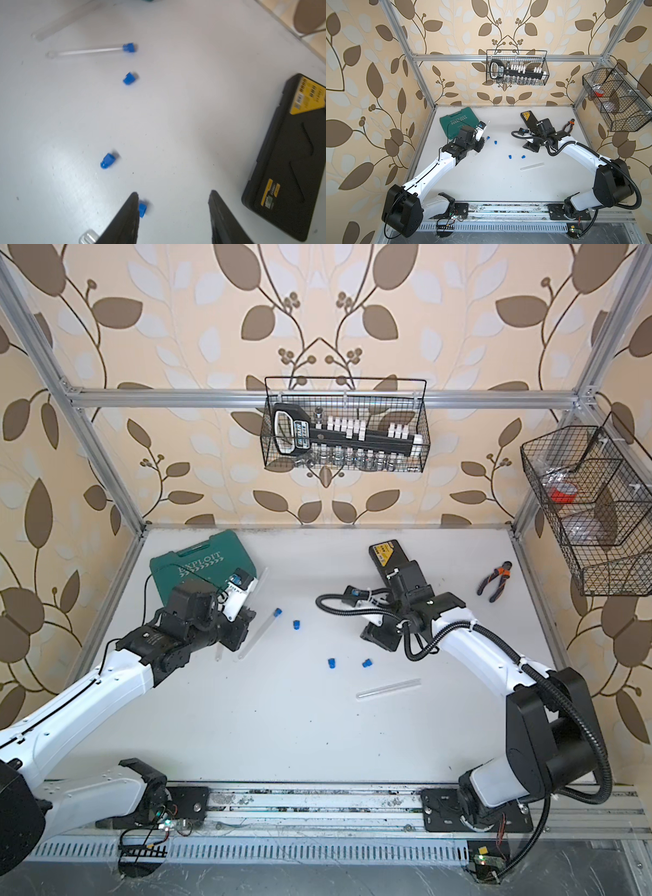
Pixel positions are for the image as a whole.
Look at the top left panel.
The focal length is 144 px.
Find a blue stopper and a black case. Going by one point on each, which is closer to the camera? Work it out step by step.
Blue stopper: at (129, 47), depth: about 29.1 cm
Black case: at (292, 159), depth: about 23.7 cm
Compare the depths: 23.7 < 29.1
Answer: black case
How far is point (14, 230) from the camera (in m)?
0.204
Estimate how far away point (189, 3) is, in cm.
34.5
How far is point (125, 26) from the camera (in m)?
0.310
